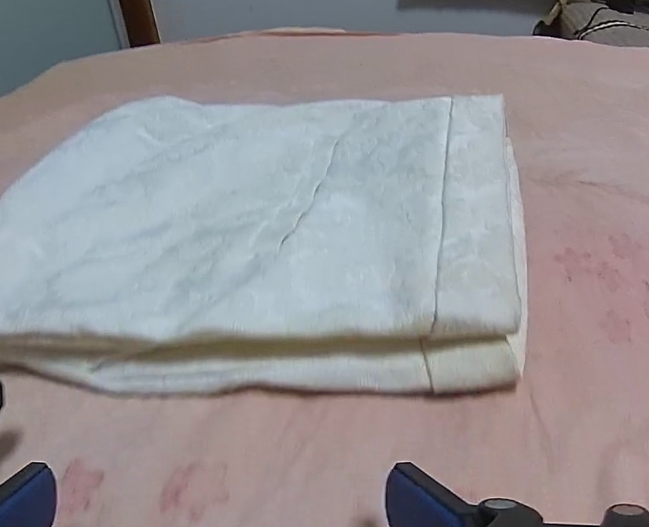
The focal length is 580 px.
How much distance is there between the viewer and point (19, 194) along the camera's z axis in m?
0.301

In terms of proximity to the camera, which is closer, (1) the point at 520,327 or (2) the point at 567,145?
(1) the point at 520,327

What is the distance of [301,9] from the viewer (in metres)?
1.441

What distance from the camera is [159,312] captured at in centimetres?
21.9

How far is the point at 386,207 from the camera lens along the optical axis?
27.1 cm

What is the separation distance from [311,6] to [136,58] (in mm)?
864

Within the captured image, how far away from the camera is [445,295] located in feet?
0.689

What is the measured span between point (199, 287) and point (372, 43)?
0.502 meters

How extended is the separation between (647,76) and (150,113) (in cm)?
49.6

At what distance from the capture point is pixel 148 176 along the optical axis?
1.046 feet

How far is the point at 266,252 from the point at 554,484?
0.480ft

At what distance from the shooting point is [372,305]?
0.214 m

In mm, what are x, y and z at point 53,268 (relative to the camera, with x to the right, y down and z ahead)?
(-127, 1, 257)

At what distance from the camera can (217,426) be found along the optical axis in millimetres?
206

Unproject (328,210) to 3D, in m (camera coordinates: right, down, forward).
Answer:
(0.002, -0.025, 0.277)

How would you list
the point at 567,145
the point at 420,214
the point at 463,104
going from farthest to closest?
the point at 567,145
the point at 463,104
the point at 420,214

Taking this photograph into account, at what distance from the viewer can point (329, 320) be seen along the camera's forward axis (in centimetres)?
20.9

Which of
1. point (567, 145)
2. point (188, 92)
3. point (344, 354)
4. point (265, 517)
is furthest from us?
point (188, 92)

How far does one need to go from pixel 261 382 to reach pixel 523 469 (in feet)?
0.330

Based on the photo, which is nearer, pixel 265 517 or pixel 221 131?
pixel 265 517

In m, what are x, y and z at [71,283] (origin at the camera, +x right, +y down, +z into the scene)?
(-0.112, 0.008, 0.243)

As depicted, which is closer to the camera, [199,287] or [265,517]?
[265,517]

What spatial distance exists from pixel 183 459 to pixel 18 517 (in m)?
0.099
